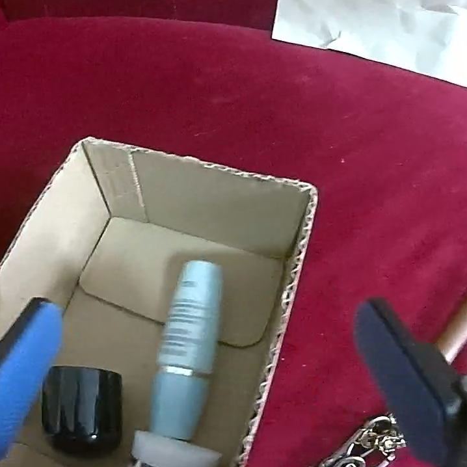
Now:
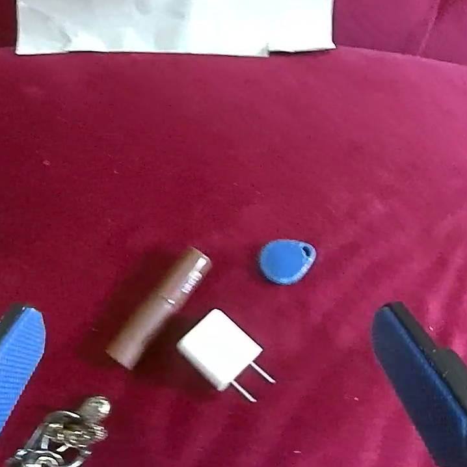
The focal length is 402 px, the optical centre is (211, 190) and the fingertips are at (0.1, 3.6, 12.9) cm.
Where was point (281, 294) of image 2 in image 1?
out of view
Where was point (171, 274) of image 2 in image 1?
out of view
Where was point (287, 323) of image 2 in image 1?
out of view
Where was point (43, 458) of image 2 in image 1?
[350, 464]
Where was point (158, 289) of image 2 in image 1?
out of view
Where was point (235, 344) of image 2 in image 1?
out of view
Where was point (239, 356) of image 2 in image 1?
out of view
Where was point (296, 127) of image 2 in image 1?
out of view
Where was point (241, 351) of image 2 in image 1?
out of view
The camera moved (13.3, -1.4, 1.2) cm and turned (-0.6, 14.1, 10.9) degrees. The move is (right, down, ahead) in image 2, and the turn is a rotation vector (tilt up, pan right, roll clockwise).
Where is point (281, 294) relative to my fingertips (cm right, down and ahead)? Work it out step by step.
Same point in image 1: out of view, so can't triangulate
Depth ~ 21.6 cm
Right of the camera ~ 3.9 cm
Down from the camera ~ 5.8 cm
From the fingertips = (right, down, depth) - fingertips = (3.9, 5.8, 21.6) - (0.1, 3.6, 12.9) = (3.8, 2.2, 8.7) cm
Would closing now pinch that exact spot? no
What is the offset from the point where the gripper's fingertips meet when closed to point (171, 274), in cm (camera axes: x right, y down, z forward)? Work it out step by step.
Same point in image 1: out of view, so can't triangulate
Depth ~ 20.8 cm
Right of the camera ~ -2.1 cm
Down from the camera ~ 4.5 cm
From the fingertips = (right, down, depth) - fingertips = (-2.1, 4.5, 20.8) - (0.1, 3.6, 12.9) = (-2.2, 0.9, 7.9) cm
Would closing now pinch that exact spot? no
